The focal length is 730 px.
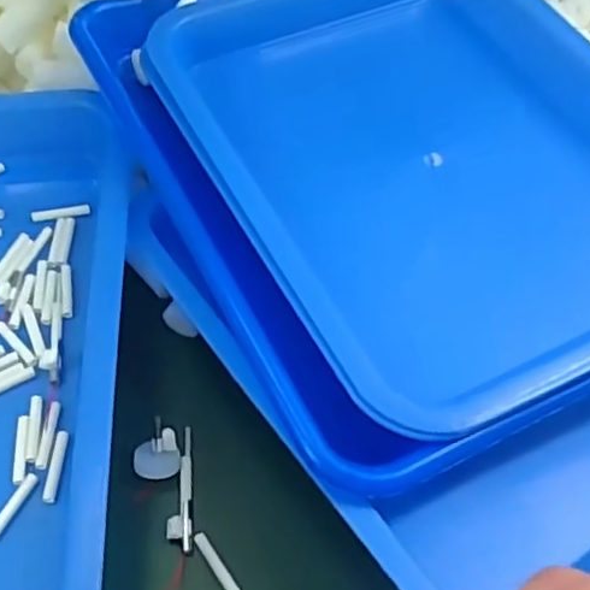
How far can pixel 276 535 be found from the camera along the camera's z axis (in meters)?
0.313

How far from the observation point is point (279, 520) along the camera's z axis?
0.318 meters

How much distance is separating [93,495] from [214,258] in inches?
4.53

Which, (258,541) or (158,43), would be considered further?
(158,43)

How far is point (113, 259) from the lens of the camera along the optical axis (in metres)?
0.339

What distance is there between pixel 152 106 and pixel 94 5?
3.39 inches

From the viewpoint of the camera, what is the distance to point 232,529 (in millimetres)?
316

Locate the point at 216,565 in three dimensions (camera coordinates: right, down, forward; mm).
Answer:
(-34, 115, 307)

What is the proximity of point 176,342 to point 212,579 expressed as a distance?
0.400 ft

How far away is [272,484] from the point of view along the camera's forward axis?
1.083 feet

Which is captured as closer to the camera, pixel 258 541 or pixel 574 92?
pixel 258 541

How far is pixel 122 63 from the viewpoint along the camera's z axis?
1.323 feet

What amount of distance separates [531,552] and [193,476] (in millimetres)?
151

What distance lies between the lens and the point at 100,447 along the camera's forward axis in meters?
0.282

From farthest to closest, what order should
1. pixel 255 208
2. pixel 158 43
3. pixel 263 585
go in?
pixel 158 43 > pixel 255 208 > pixel 263 585

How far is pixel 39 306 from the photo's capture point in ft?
1.159

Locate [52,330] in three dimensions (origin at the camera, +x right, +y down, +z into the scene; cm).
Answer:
(-11.6, 1.7, 34.5)

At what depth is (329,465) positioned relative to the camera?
0.280 m

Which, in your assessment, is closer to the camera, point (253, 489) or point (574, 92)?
point (253, 489)

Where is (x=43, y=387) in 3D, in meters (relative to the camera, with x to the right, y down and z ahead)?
(-0.114, 0.042, 0.327)

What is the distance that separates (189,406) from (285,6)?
0.242m

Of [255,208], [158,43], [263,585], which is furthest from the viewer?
[158,43]

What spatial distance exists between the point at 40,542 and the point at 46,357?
0.284ft
